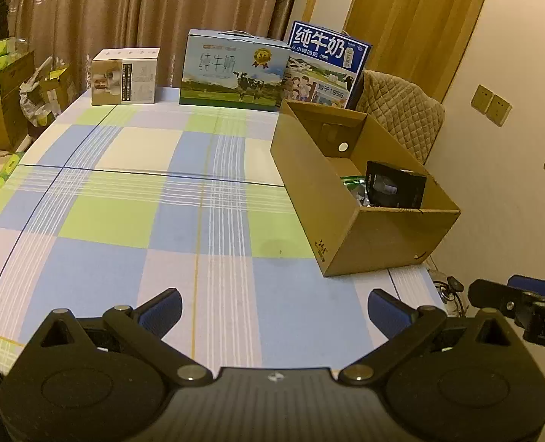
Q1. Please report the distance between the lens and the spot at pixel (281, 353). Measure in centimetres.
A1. In this image, the depth of the spot at pixel (281, 353) is roughly 29.9 cm.

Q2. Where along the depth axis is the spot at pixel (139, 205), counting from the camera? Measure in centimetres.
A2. The spot at pixel (139, 205) sits 41.3 cm from the camera.

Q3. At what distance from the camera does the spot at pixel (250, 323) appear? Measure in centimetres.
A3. The camera sees the spot at pixel (250, 323) at a depth of 31.9 cm.

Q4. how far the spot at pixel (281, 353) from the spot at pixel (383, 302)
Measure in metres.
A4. A straight line from the spot at pixel (281, 353) to the spot at pixel (383, 302) would be 0.217 m long.

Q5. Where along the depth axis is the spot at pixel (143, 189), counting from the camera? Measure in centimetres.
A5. The camera sees the spot at pixel (143, 189) at a depth of 44.2 cm.

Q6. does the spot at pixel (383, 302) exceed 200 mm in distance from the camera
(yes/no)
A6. No.

